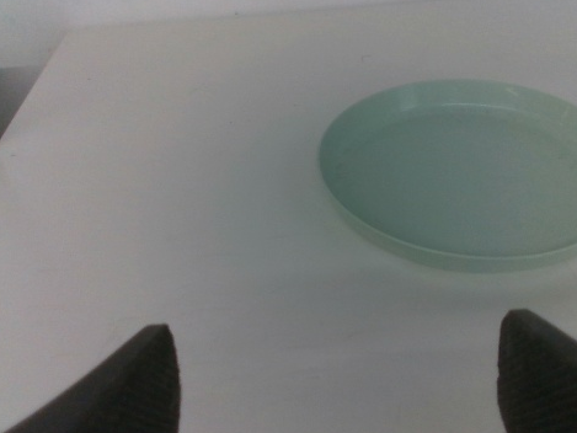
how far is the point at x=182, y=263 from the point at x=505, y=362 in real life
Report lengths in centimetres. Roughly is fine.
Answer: approximately 23 centimetres
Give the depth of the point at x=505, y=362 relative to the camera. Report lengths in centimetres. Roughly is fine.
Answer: approximately 11 centimetres
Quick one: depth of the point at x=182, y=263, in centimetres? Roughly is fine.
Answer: approximately 32 centimetres
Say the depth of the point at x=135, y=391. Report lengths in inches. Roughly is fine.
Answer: approximately 4 inches
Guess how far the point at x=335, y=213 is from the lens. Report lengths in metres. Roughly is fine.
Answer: approximately 0.34 metres
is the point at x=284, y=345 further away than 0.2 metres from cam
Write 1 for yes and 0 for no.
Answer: 1
